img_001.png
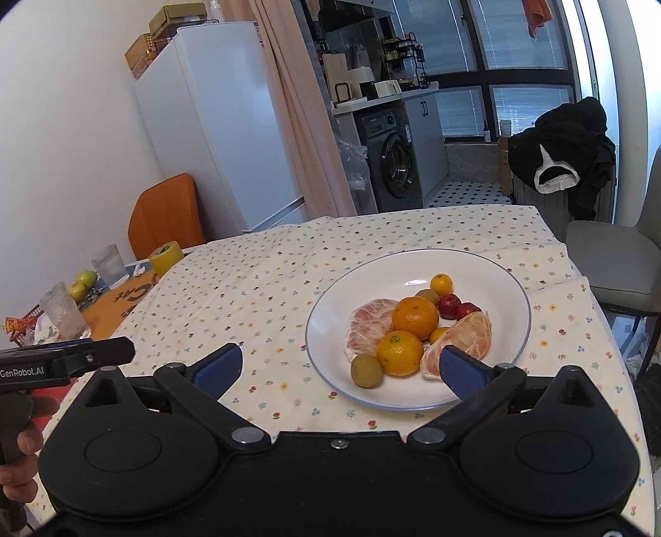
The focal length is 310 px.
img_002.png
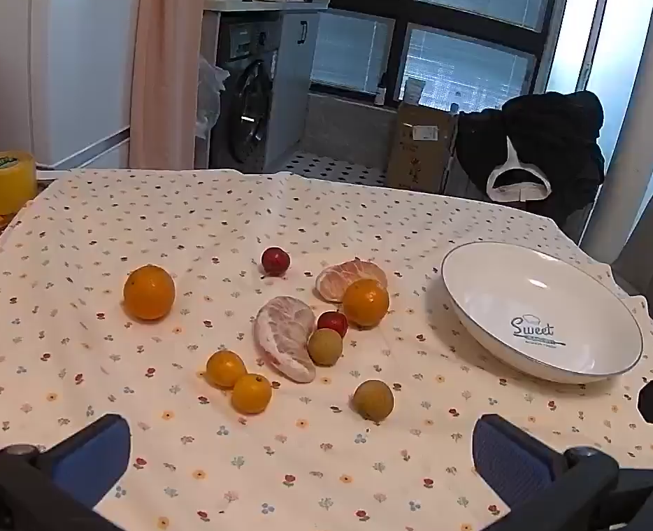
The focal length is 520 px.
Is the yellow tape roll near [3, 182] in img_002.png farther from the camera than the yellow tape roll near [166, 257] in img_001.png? No.
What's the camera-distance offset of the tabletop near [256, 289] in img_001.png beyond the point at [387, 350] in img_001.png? 0.203 meters.
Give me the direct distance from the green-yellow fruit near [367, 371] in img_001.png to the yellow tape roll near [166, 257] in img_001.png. 0.549 meters.
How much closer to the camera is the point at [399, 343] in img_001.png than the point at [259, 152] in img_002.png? 2.050 meters.
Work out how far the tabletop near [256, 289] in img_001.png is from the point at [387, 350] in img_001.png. 0.262 meters.
